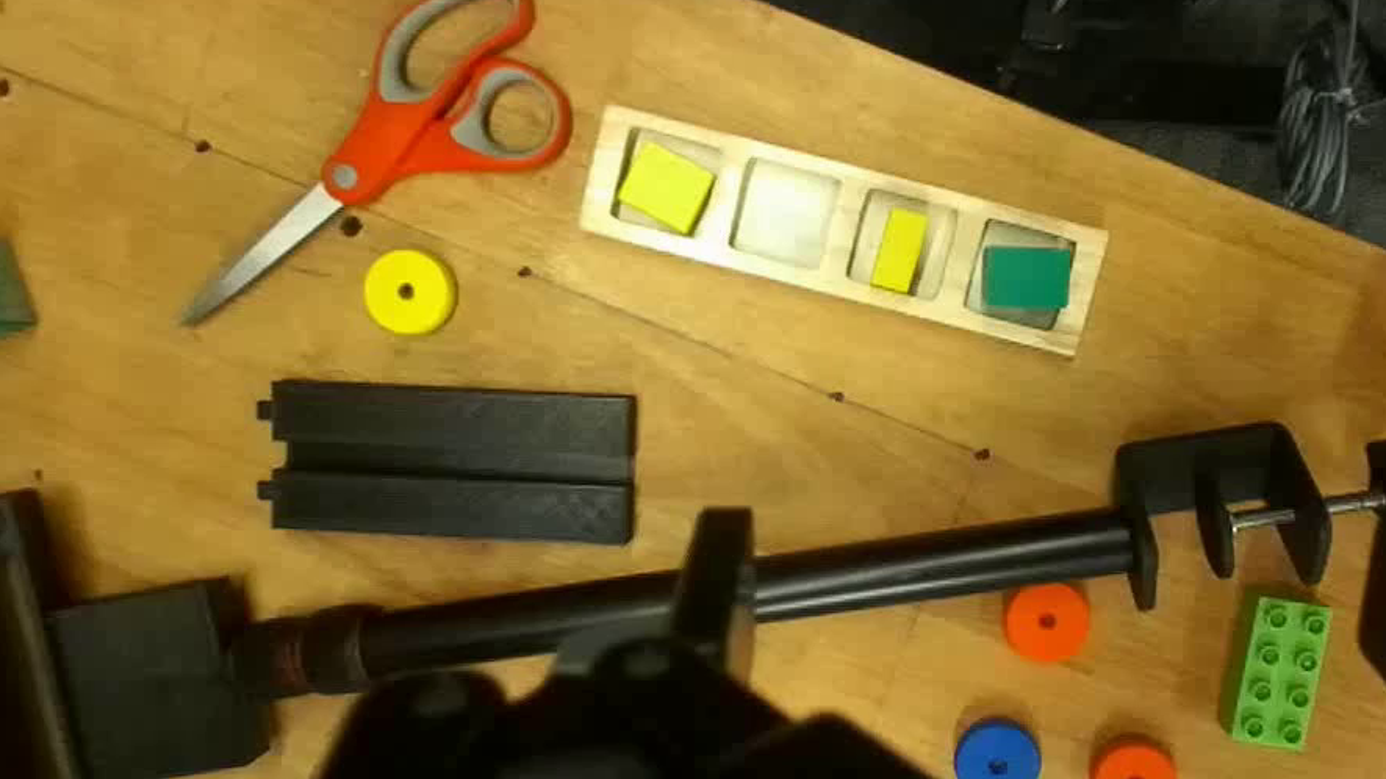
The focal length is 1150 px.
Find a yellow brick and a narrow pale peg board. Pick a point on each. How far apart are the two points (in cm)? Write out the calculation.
Yellow brick: at (667, 183), depth ≈ 47.6 cm
Narrow pale peg board: at (820, 272), depth ≈ 48.4 cm
Offset across the image ≈ 7.3 cm
Depth offset = 48.4 − 47.6 = 0.8 cm
Total distance = √(offset across the image² + depth offset²) = √(7.3² + 0.8²) = 7.3 cm
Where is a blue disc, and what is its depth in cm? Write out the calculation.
Location: (994, 750)
Edges: (955, 761), (1041, 761)
Apparent size = 1041 − 955 = 86 px
True size ≈ 3.7 cm
Depth = focal length × true size / apparent size = 1150 × 3.7 / 86 = 49.5 cm
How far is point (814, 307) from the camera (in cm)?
49.3
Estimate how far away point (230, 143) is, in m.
0.491
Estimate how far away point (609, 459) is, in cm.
49.2
